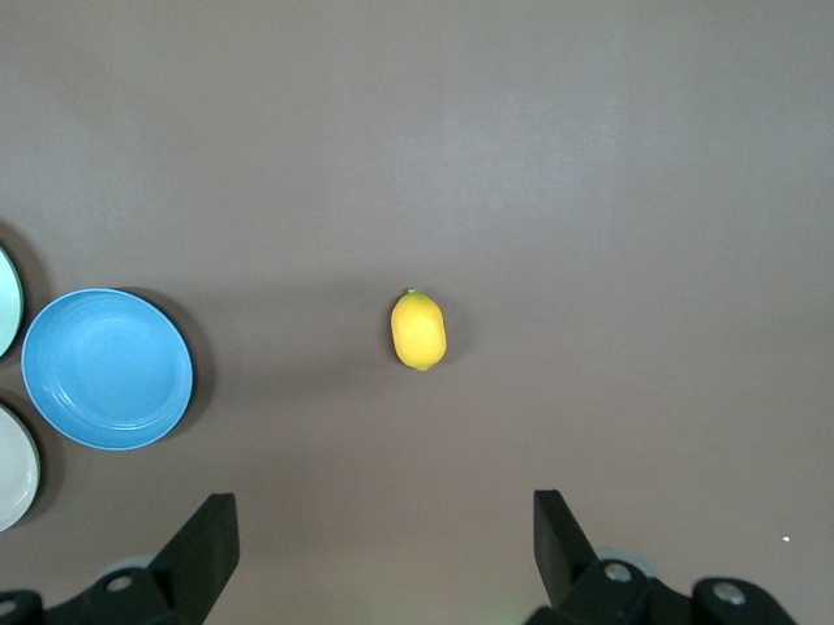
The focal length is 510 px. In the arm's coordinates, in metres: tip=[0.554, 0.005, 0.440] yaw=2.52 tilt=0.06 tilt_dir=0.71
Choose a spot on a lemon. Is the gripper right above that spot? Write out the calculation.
Lemon: at (418, 331)
Spot straight below the gripper: (412, 305)
Offset right in the picture ≈ 0.008 m
Offset up in the picture ≈ -0.028 m
Picture right, in the arm's axes = (cos(yaw), sin(yaw)) = (cos(2.52), sin(2.52)) = (-0.813, 0.582)
Picture up, in the arm's axes = (-sin(yaw), cos(yaw)) = (-0.582, -0.813)
Move = offset right · picture right + offset up · picture up = 0.008 · (-0.813, 0.582) + (-0.028) · (-0.582, -0.813) = (0.010, 0.027) m
New position = tip + move = (0.554, 0.005) + (0.010, 0.027) = (0.564, 0.032) m
Length of the move = √(0.010² + 0.027²) = 0.029 m
Lined up (within 0.02 m)? 0.029 ≥ 0.02, so no
